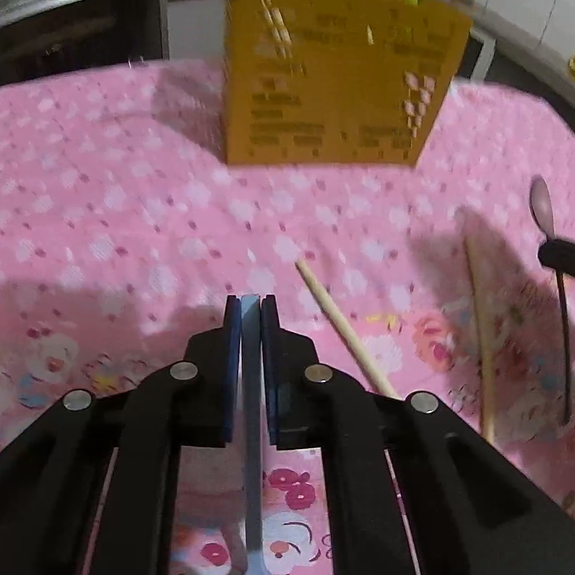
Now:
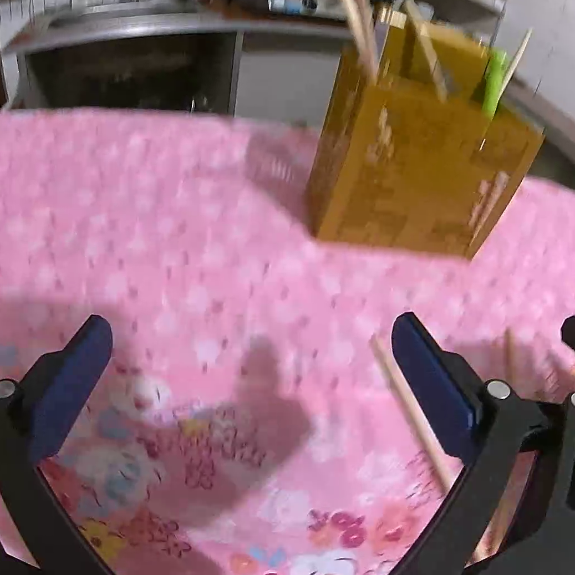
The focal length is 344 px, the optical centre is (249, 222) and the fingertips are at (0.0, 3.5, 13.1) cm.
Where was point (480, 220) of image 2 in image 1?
[416, 120]
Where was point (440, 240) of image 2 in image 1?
[372, 147]
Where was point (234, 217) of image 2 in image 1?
[138, 157]
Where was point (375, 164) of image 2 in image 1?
[272, 70]
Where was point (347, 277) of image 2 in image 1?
[263, 200]
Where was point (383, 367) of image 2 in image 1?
[311, 293]
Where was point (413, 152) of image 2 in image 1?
[315, 50]
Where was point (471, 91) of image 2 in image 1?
out of view
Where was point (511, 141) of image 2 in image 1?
[433, 27]
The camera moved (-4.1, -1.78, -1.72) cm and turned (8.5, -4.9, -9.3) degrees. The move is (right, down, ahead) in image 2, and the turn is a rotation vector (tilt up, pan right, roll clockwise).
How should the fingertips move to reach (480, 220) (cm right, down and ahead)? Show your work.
In image 1: (416, 120)
Lens distortion: too large to triangulate
Depth ≈ 23.1 cm
Right of the camera ≈ 18.6 cm
Down from the camera ≈ -0.1 cm
Offset = (right, down, depth) - fingertips = (18.6, -0.1, 23.1) - (0.0, 3.5, 13.1) = (18.6, -3.6, 10.0) cm
Between the fingers? no
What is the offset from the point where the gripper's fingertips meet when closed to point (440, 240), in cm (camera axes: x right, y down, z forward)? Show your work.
In image 1: (372, 147)
Lens distortion: too large to triangulate
Depth ≈ 24.6 cm
Right of the camera ≈ 15.4 cm
Down from the camera ≈ 1.4 cm
Offset = (right, down, depth) - fingertips = (15.4, 1.4, 24.6) - (0.0, 3.5, 13.1) = (15.4, -2.1, 11.5) cm
Between the fingers? no
